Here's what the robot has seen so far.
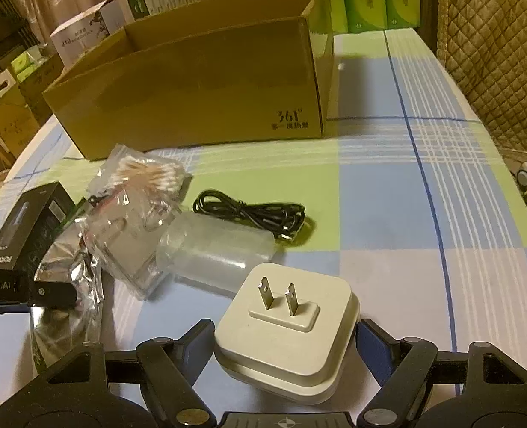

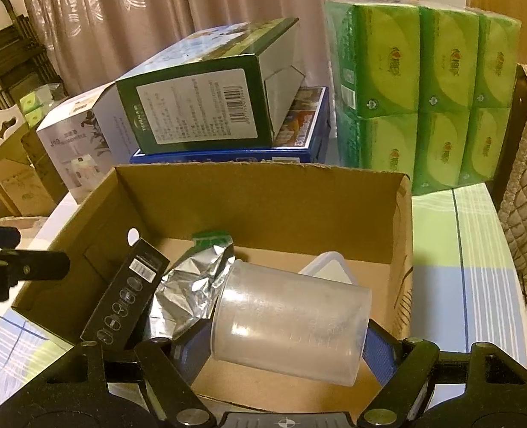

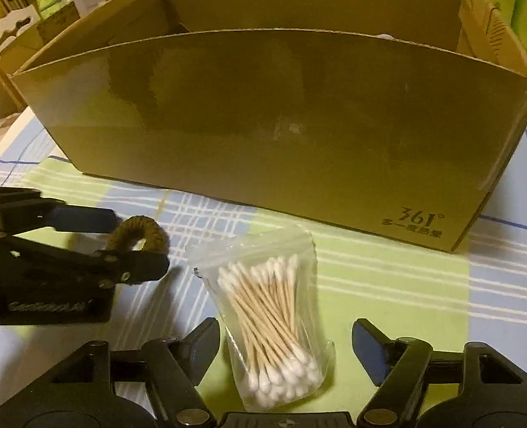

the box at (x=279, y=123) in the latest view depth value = 146 millimeters.
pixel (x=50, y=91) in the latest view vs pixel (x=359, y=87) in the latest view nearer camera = Pixel (x=359, y=87) in the latest view.
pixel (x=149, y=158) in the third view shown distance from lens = 212 millimeters.
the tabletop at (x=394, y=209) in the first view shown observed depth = 237 millimeters.
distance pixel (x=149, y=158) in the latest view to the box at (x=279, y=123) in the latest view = 108 millimeters.
